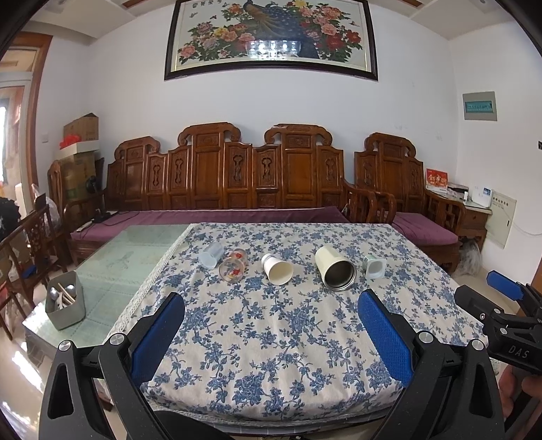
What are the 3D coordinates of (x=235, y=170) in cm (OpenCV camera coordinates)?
(-27.0, -38.3, 161.7)

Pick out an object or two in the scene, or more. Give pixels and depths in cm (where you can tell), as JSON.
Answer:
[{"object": "floral tablecloth", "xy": [272, 330], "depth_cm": 40.5}, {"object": "grey utensil caddy", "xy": [64, 304]}, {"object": "clear plastic cup", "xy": [211, 255]}, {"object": "table", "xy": [125, 260], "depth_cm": 65.3}, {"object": "white paper cup", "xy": [277, 269], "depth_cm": 55.3}, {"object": "cream metal tumbler", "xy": [333, 269], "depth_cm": 54.8}]

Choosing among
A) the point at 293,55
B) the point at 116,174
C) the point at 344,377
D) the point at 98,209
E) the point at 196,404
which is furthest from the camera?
the point at 116,174

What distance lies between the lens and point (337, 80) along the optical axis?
145.2cm

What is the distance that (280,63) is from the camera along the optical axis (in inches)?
55.40

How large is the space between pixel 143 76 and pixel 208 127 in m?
0.928

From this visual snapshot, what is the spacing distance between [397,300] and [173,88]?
2055 millimetres

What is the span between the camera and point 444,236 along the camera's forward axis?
3.557ft

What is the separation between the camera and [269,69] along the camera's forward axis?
4.724 ft

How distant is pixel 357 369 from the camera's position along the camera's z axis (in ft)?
0.970

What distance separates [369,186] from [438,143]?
0.964 m

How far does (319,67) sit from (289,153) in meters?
0.812

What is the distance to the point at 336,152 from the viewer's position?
1.585 metres

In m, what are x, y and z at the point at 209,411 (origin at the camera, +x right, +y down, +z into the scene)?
(-0.102, 0.310, 0.235)

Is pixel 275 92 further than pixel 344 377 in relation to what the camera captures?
Yes

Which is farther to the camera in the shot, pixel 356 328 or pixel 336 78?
pixel 336 78

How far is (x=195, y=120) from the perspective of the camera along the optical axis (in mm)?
1571

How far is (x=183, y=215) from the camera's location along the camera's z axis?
4.804 ft
